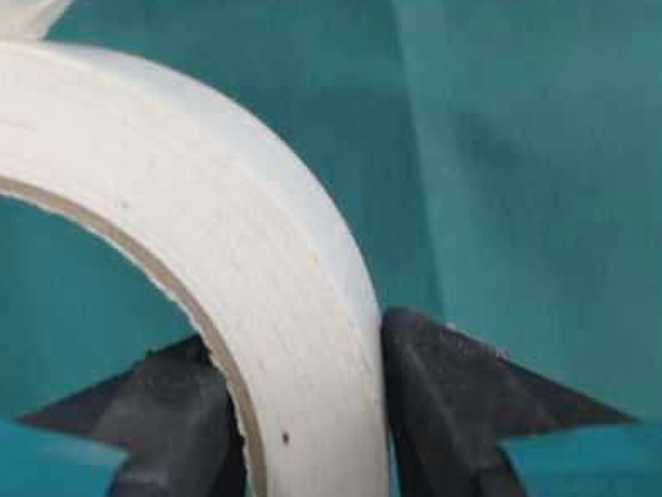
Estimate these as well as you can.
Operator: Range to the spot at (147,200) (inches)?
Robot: About 4.6 inches
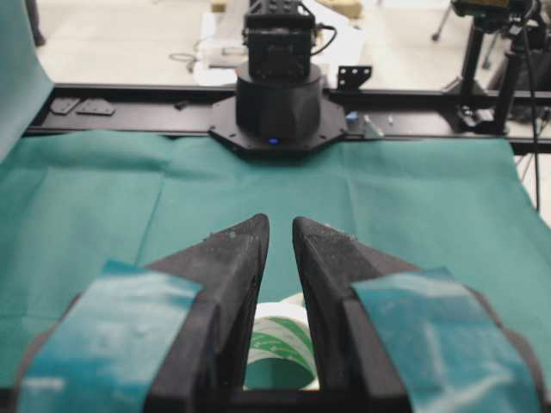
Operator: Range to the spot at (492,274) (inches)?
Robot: About 22.1 inches
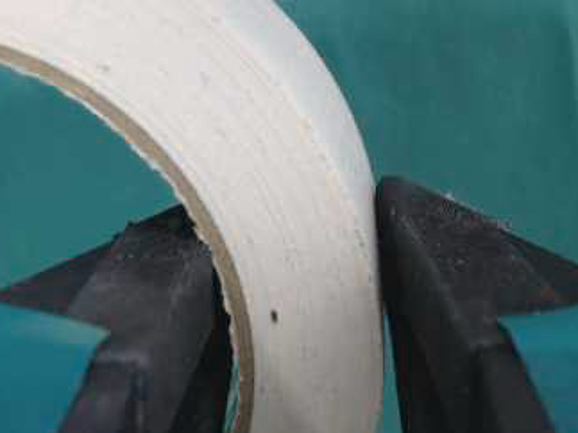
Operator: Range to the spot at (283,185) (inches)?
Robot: About 4.8 inches
